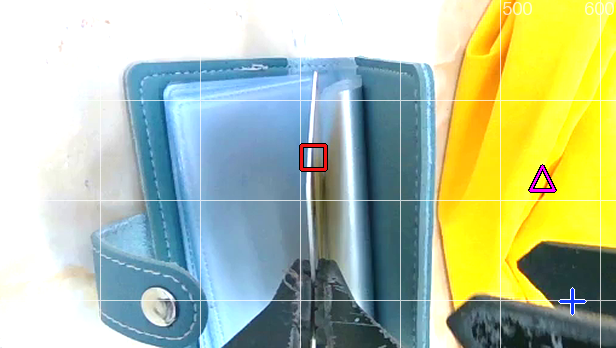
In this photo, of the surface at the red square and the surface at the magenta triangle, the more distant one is the surface at the magenta triangle.
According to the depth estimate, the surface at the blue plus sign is 6.7 inches from the camera.
